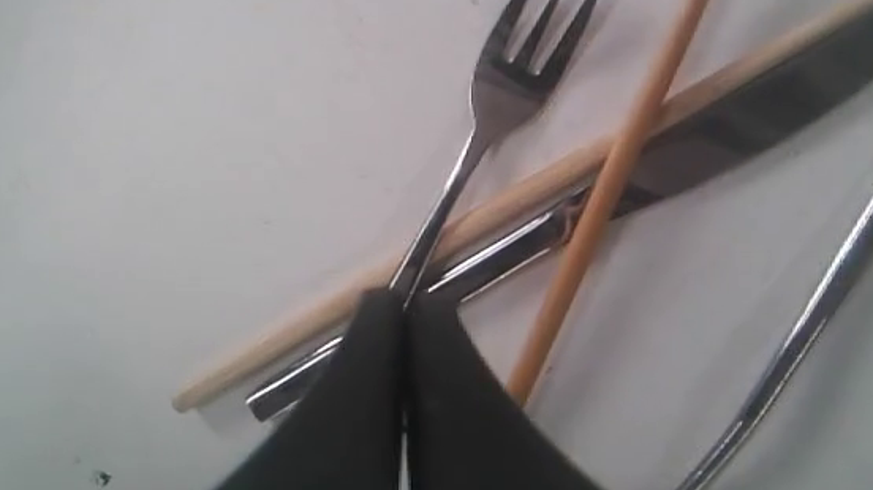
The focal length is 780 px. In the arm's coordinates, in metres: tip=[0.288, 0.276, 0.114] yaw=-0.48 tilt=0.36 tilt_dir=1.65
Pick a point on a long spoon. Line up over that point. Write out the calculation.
Long spoon: at (815, 313)
Spot straight below the gripper: (466, 286)
Error right in the image ≈ 0.097 m
Error up in the image ≈ -0.004 m
Image right, in the arm's axes = (cos(yaw), sin(yaw)) = (cos(-0.48), sin(-0.48)) = (0.887, -0.462)
Image up, in the arm's axes = (-sin(yaw), cos(yaw)) = (0.462, 0.887)
Move = error right * image right + error up * image up = 0.097 * (0.887, -0.462) + (-0.004) * (0.462, 0.887) = (0.084, -0.048) m
New position = tip + move = (0.288, 0.276) + (0.084, -0.048) = (0.372, 0.228) m
Distance to move = sqrt(0.084^2 + (-0.048)^2) = 0.097 m
Lined up before the move (within 0.02 m)? 0.097 >= 0.02, so no
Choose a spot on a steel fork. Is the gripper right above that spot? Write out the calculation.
Steel fork: at (508, 90)
Spot straight below the gripper: (466, 286)
Error right in the image ≈ 0.011 m
Error up in the image ≈ 0.057 m
Image right, in the arm's axes = (cos(yaw), sin(yaw)) = (cos(-0.48), sin(-0.48)) = (0.887, -0.462)
Image up, in the arm's axes = (-sin(yaw), cos(yaw)) = (0.462, 0.887)
Move = error right * image right + error up * image up = 0.011 * (0.887, -0.462) + 0.057 * (0.462, 0.887) = (0.036, 0.045) m
New position = tip + move = (0.288, 0.276) + (0.036, 0.045) = (0.324, 0.321) m
Distance to move = sqrt(0.036^2 + 0.045^2) = 0.058 m
Lined up (within 0.02 m)? 0.058 >= 0.02, so no
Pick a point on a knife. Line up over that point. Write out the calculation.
Knife: at (752, 106)
Spot straight below the gripper: (466, 286)
Error right in the image ≈ 0.077 m
Error up in the image ≈ 0.053 m
Image right, in the arm's axes = (cos(yaw), sin(yaw)) = (cos(-0.48), sin(-0.48)) = (0.887, -0.462)
Image up, in the arm's axes = (-sin(yaw), cos(yaw)) = (0.462, 0.887)
Move = error right * image right + error up * image up = 0.077 * (0.887, -0.462) + 0.053 * (0.462, 0.887) = (0.093, 0.011) m
New position = tip + move = (0.288, 0.276) + (0.093, 0.011) = (0.381, 0.287) m
Distance to move = sqrt(0.093^2 + 0.011^2) = 0.094 m
Lined up before the move (within 0.02 m)? 0.094 >= 0.02, so no
